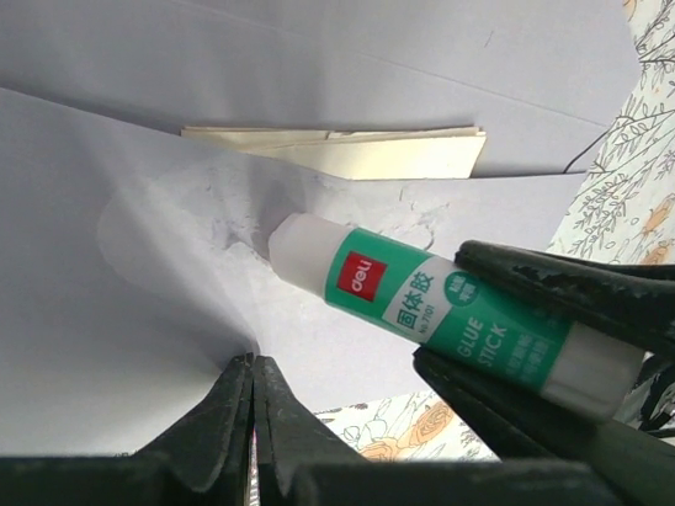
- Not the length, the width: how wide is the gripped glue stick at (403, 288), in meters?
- 0.016 meters
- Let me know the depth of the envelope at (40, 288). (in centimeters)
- 11.0 centimeters
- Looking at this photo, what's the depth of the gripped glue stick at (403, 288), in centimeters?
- 10.7 centimeters
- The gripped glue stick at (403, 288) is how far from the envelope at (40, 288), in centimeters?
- 7.5 centimeters
